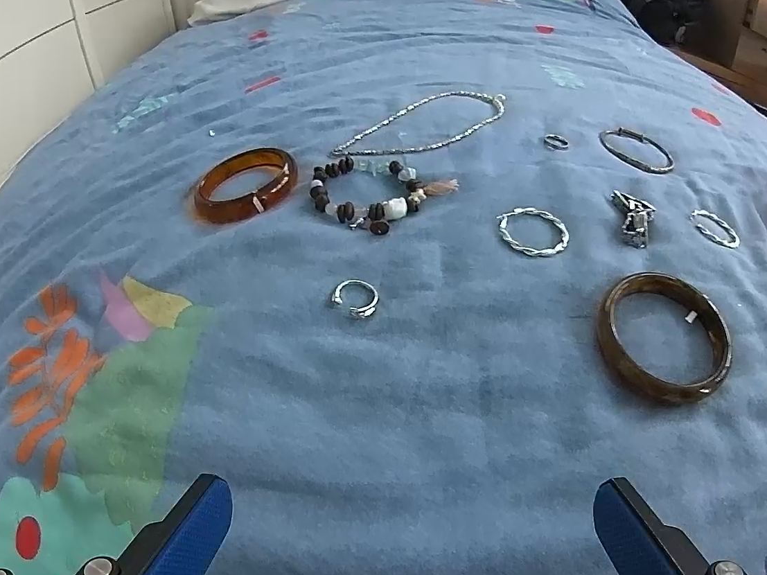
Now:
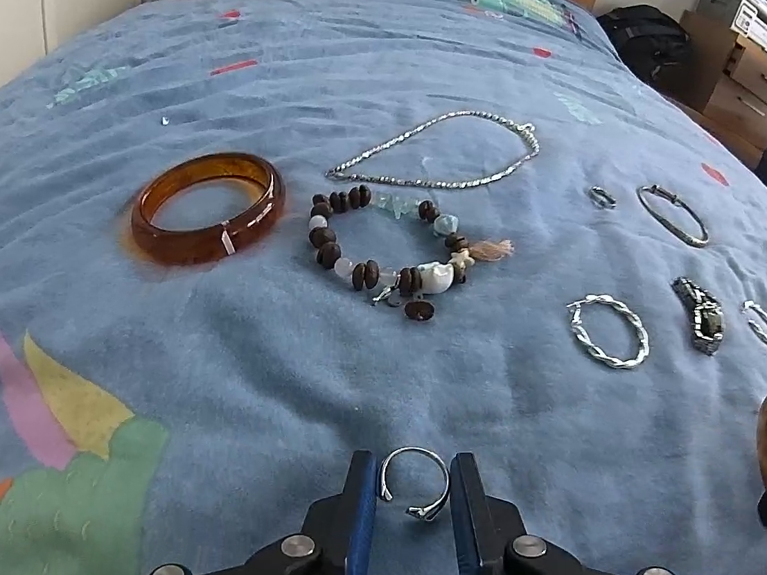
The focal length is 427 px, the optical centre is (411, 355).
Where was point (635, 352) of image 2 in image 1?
[553, 245]
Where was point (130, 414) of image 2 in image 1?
[190, 303]
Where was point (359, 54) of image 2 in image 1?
[366, 59]
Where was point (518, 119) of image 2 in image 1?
[493, 92]
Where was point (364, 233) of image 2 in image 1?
[349, 188]
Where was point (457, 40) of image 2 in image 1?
[459, 31]
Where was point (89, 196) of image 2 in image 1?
[161, 189]
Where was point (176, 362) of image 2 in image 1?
[223, 273]
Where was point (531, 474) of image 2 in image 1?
[446, 320]
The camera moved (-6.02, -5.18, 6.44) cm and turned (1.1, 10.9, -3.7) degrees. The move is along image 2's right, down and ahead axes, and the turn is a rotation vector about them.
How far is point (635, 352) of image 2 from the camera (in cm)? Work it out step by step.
Match in image 1: (553, 245)
Lens distortion: too large to triangulate
Estimated depth ~ 17.1 cm
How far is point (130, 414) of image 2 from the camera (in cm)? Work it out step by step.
Match in image 1: (190, 303)
Lens distortion: too large to triangulate
Estimated depth ~ 11.7 cm
